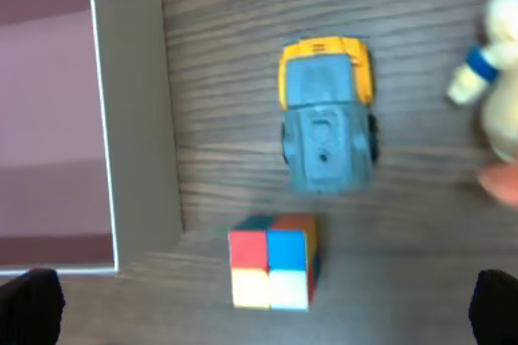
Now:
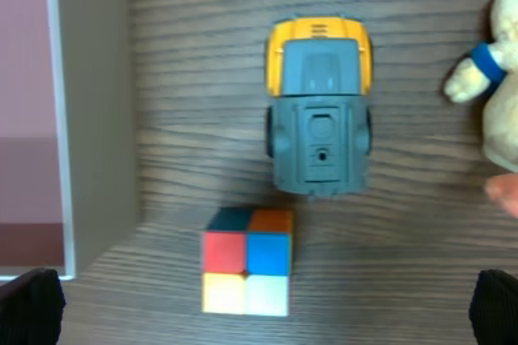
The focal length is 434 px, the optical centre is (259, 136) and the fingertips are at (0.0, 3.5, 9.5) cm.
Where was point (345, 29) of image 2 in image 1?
[342, 46]
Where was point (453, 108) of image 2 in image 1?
[459, 111]
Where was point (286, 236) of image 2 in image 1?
[302, 233]
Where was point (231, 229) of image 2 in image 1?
[253, 229]
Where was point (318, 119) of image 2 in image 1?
[318, 125]
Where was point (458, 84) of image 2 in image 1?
[457, 87]
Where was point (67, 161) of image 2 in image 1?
[111, 170]
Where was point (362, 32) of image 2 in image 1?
[361, 47]
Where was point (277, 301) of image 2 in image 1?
[299, 295]
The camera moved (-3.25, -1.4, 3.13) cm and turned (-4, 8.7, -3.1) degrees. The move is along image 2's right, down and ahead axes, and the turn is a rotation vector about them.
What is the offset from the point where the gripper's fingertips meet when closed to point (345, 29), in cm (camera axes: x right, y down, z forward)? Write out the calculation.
In image 1: (342, 46)
Lens distortion: small
Without the rotation = (342, 46) rotated by (4, -8.7, 3.1) degrees = (281, 19)
Disparity in x = 281 - 345 = -64 px
Pixels from centre = 281 - 259 = 22 px
Depth = (focal length × move right - pixels from centre × move ahead) / disparity = (434 × (-3.25) - 22 × 3.13) / (-64) = (-1410.5 - 68.86) / (-64) = -1479.36 / (-64) = 23.1 cm
Right of the camera = (x - centre x) × depth / focal length = (345 - 259) × 23.1 / 434 = 4.6 cm
Down from the camera = (y - centre y) × depth / focal length = (29 - 136) × 23.1 / 434 = -5.7 cm
Offset = (right, down, depth) - fingertips = (4.6, -5.7, 23.1) - (0.0, 3.5, 9.5) = (4.6, -9.2, 13.6) cm
Between the fingers? no
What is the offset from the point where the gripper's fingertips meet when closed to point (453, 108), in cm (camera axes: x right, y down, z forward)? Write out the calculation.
In image 1: (459, 111)
Lens distortion: small
Without the rotation = (459, 111) rotated by (4, -8.7, 3.1) degrees = (386, 91)
Disparity in x = 386 - 453 = -67 px
Pixels from centre = 386 - 259 = 127 px
Depth = (focal length × move right - pixels from centre × move ahead) / disparity = (434 × (-3.25) - 127 × 3.13) / (-67) = (-1410.5 - 397.51) / (-67) = -1808.01 / (-67) = 27.0 cm
Right of the camera = (x - centre x) × depth / focal length = (453 - 259) × 27.0 / 434 = 12.1 cm
Down from the camera = (y - centre y) × depth / focal length = (108 - 136) × 27.0 / 434 = -1.7 cm
Offset = (right, down, depth) - fingertips = (12.1, -1.7, 27.0) - (0.0, 3.5, 9.5) = (12.1, -5.2, 17.5) cm
Between the fingers? no
